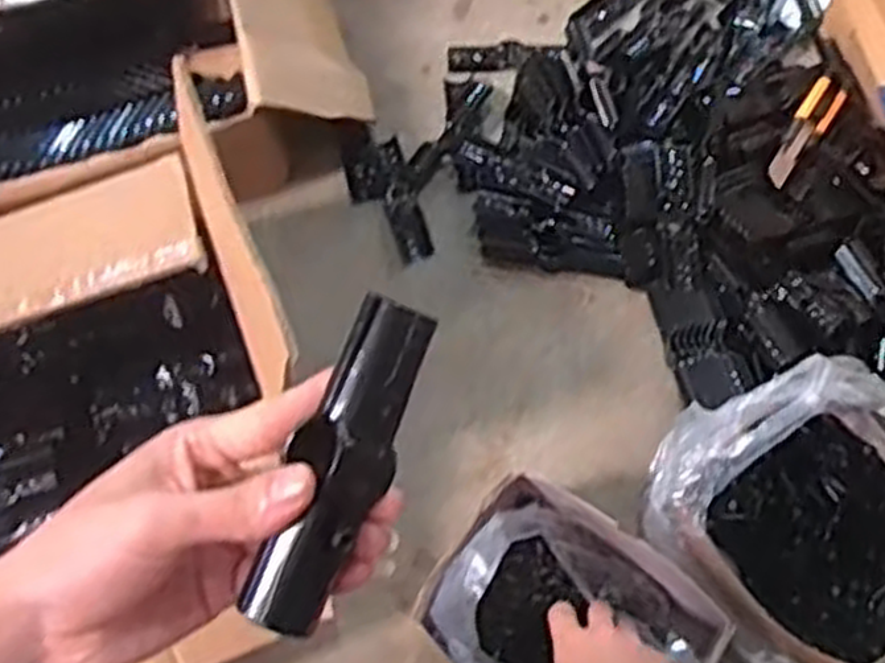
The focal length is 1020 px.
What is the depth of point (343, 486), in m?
0.374
